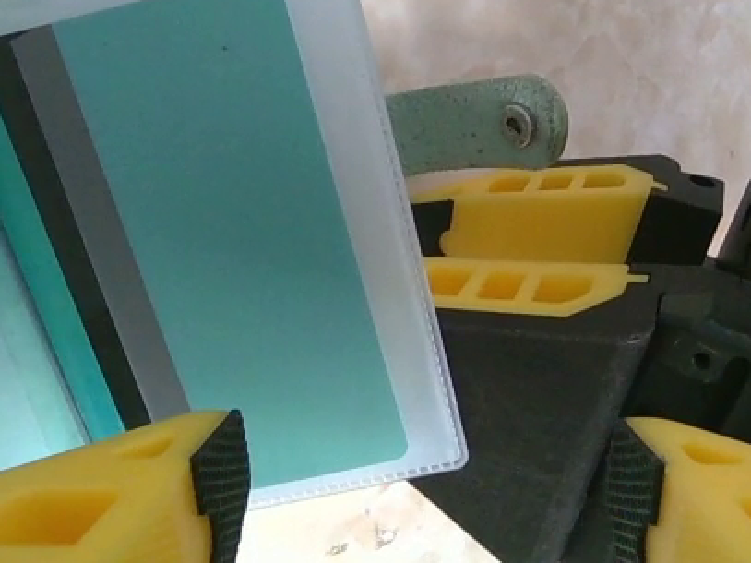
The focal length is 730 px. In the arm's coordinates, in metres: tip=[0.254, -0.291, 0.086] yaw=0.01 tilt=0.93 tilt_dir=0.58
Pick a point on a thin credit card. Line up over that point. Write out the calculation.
Thin credit card: at (146, 141)
Going straight down, the gripper lands at: (266, 396)
Gap right in the picture ~ -0.018 m
Gap up in the picture ~ 0.040 m
Picture right, in the arm's axes = (cos(yaw), sin(yaw)) = (cos(0.01), sin(0.01)) = (1.000, 0.010)
Picture up, in the arm's axes = (-sin(yaw), cos(yaw)) = (-0.010, 1.000)
Move = gap right * picture right + gap up * picture up = -0.018 * (1.000, 0.010) + 0.040 * (-0.010, 1.000) = (-0.018, 0.040) m
New position = tip + move = (0.254, -0.291) + (-0.018, 0.040) = (0.236, -0.251) m
Length of the move = sqrt((-0.018)**2 + 0.040**2) = 0.044 m
Lined up before moving (within 0.02 m)? 0.044 >= 0.02, so no
